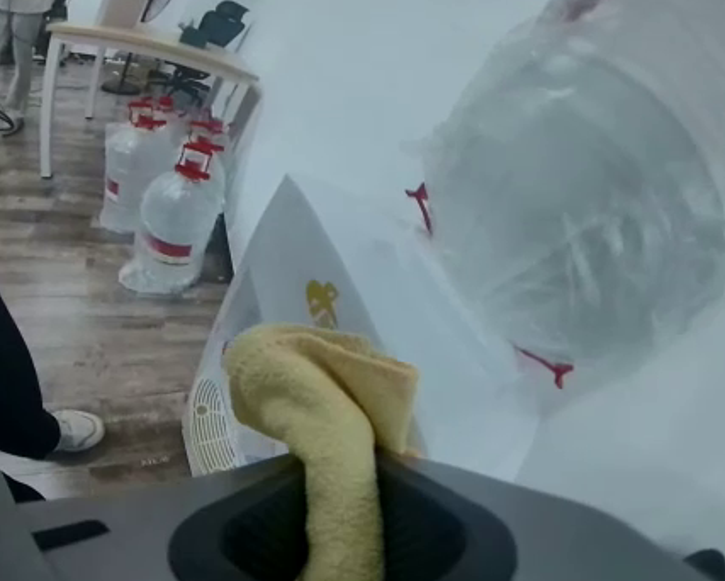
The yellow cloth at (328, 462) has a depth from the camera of 3.1 inches.
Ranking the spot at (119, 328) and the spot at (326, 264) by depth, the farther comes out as the spot at (119, 328).
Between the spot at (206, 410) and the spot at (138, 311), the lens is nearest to the spot at (206, 410).
